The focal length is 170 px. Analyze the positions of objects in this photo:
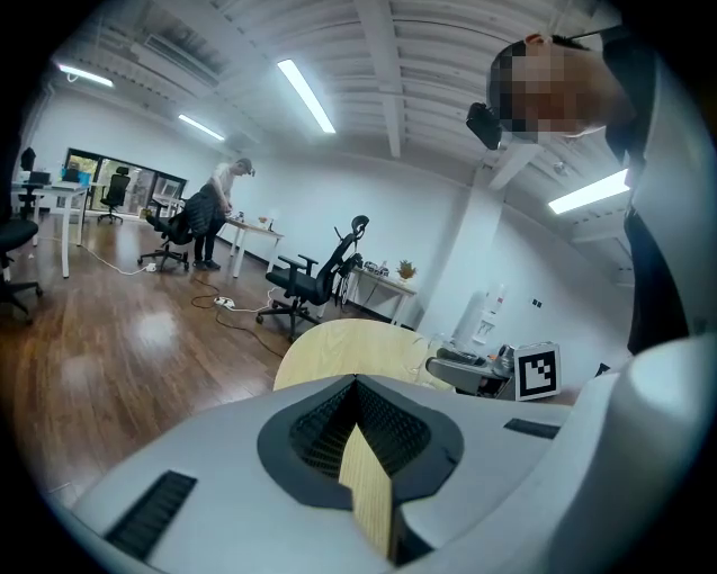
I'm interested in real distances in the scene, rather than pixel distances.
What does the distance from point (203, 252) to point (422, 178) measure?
3429 millimetres

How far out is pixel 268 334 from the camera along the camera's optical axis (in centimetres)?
129.8

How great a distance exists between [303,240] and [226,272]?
139.7 cm

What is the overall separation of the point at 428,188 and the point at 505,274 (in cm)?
176.8

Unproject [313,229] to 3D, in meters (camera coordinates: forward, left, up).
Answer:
(2.849, 0.796, 1.025)

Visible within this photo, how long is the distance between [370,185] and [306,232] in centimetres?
137.6

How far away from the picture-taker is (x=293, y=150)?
278.4 cm

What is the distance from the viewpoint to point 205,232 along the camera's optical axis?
145.3 centimetres

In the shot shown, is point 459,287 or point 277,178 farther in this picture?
point 277,178

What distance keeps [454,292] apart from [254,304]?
252.3 cm

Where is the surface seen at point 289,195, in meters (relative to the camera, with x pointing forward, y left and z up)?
(2.906, 1.330, 1.774)

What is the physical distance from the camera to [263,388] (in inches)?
32.43

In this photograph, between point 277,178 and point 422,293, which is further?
point 277,178

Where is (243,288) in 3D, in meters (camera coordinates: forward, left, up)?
(1.866, 1.417, -0.027)

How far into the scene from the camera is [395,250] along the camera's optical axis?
252.6cm

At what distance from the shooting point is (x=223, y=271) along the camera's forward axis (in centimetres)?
202.9

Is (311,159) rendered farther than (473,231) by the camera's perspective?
Yes

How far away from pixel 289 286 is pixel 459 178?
274.6 cm

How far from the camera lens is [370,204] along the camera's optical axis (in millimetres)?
2534

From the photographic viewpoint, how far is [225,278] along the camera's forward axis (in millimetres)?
1884

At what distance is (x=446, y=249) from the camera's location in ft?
7.626
